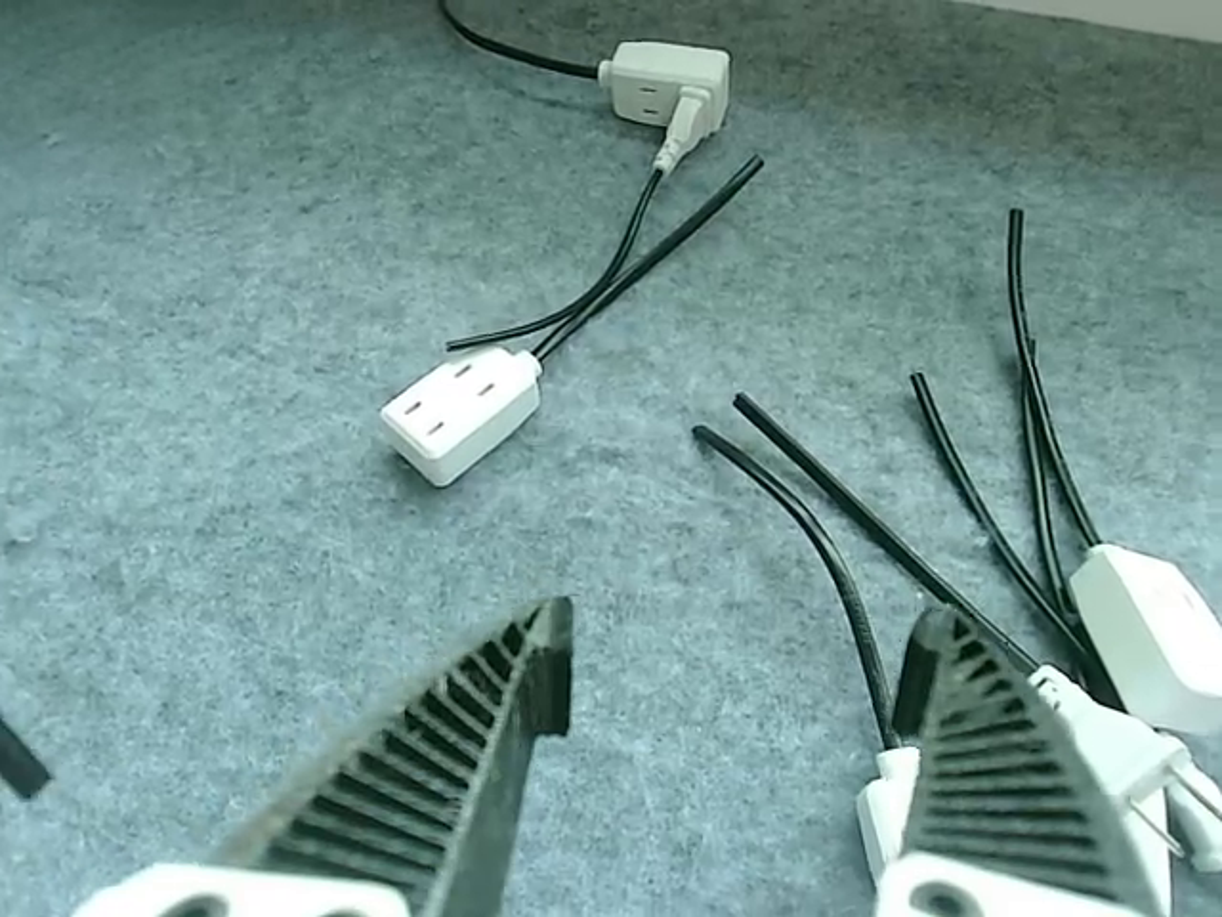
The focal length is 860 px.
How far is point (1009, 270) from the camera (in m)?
0.32
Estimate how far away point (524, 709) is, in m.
0.11
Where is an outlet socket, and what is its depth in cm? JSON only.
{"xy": [461, 413], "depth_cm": 28.8}
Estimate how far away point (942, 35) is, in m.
0.40
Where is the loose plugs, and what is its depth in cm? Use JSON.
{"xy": [1110, 740], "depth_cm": 21.7}
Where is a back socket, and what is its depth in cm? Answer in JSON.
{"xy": [665, 85], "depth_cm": 36.6}
